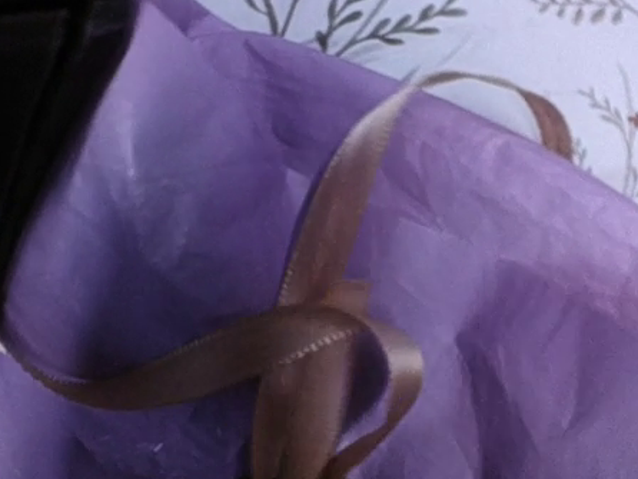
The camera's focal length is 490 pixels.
What's the depth to the surface at (328, 342) (centimetres)? Number only.
8.7
Estimate the camera's range to the surface at (408, 280). Measure in centimetres. Number only.
9.5
How far away does the surface at (299, 142) sit from the point where this was shot (centimetres)? Number only.
10.5
Work out how far the surface at (482, 299) is from the camera's viewpoint. Measure in centimetres. Number only.
9.0
How far does the camera sit from the surface at (444, 319) (centimetres)? Number only.
9.2
